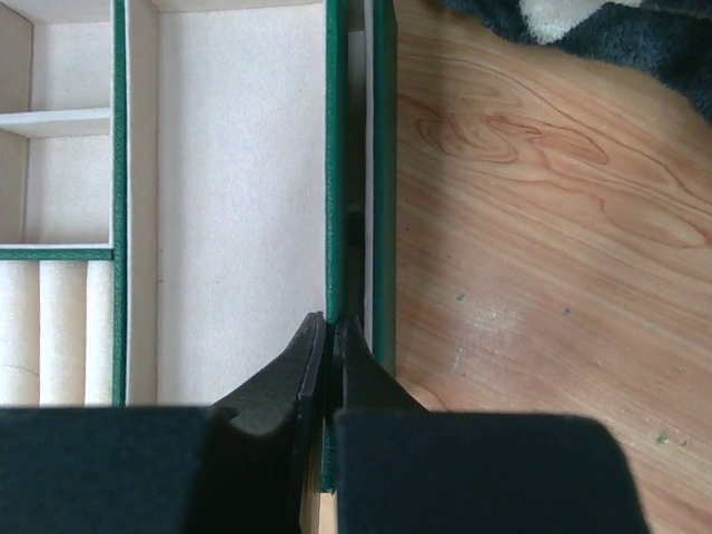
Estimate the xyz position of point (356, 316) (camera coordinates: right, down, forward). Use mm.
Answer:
(0, 15, 150)

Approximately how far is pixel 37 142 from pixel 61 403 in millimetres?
91

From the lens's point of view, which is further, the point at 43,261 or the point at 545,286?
the point at 545,286

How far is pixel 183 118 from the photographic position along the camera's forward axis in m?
0.16

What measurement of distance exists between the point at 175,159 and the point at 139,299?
47 millimetres

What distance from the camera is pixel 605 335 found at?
20.7cm

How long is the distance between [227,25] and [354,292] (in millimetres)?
97

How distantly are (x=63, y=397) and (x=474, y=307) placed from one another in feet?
0.53

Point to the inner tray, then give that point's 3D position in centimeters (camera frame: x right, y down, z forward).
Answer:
(334,167), at (-0.6, -2.8, 13.5)

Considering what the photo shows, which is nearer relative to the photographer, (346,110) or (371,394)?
(371,394)

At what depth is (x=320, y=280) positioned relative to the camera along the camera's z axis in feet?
0.51

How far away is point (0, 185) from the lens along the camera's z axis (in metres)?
0.16

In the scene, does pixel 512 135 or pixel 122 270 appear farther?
pixel 512 135

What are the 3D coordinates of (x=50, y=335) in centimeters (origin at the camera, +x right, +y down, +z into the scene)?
(-10.0, 2.2, 15.5)

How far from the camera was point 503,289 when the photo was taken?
0.21m

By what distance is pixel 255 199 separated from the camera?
156mm

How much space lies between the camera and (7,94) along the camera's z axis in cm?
16.0

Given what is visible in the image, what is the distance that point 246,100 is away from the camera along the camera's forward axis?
156 mm
